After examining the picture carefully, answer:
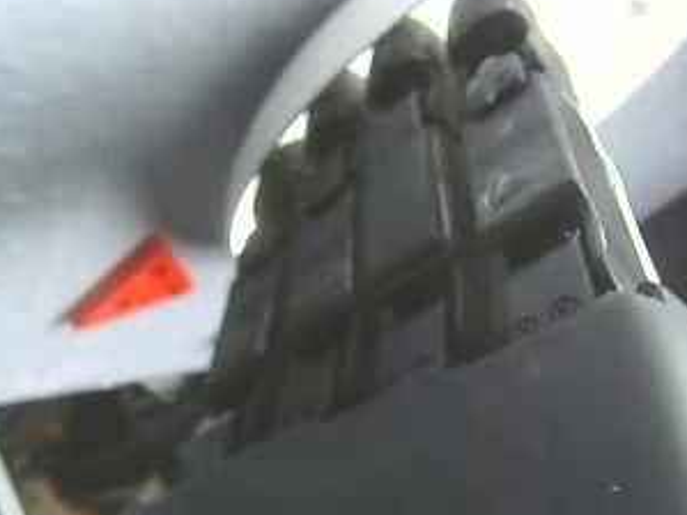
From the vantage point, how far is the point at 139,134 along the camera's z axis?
8.10 inches

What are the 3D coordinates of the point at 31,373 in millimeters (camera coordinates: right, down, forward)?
(-132, 49, 311)

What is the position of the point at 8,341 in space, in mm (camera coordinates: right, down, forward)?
(-124, 31, 272)

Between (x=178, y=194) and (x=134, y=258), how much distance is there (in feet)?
0.113

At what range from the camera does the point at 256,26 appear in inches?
7.63

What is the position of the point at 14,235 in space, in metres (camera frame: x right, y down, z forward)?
(-0.095, -0.006, 0.214)

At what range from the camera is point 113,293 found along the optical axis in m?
0.270

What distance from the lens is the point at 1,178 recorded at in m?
0.188

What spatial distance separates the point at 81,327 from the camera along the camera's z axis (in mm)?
280

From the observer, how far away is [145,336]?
34.9 cm

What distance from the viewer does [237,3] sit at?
0.183m

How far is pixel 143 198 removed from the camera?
238mm

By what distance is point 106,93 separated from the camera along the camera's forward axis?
0.184 meters
